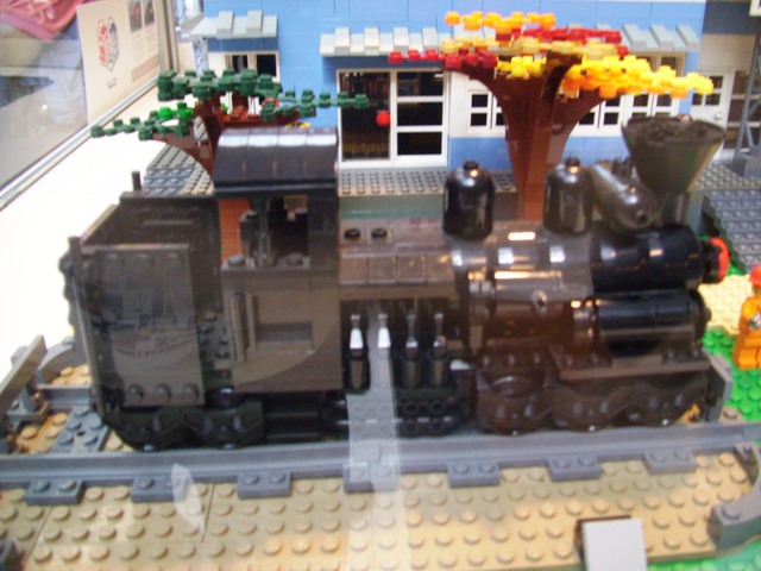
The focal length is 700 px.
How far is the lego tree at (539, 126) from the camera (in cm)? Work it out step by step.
Edge pixels: (524, 215), (712, 82)
True size ≈ 11.1 cm
Size in pixels = √((712 − 524)² + (215 − 82)²) = 230 px
Depth = focal length × true size / size in pixels = 700 × 11.1 / 230 = 33.8 cm
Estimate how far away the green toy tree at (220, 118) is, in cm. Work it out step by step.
Edge pixels: (92, 135), (369, 104)
True size ≈ 13.3 cm
Size in pixels = √((369 − 92)² + (135 − 104)²) = 279 px
Depth = focal length × true size / size in pixels = 700 × 13.3 / 279 = 33.4 cm
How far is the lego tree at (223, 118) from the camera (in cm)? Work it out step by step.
Edge pixels: (90, 132), (369, 104)
True size ≈ 13.4 cm
Size in pixels = √((369 − 90)² + (132 − 104)²) = 280 px
Depth = focal length × true size / size in pixels = 700 × 13.4 / 280 = 33.5 cm
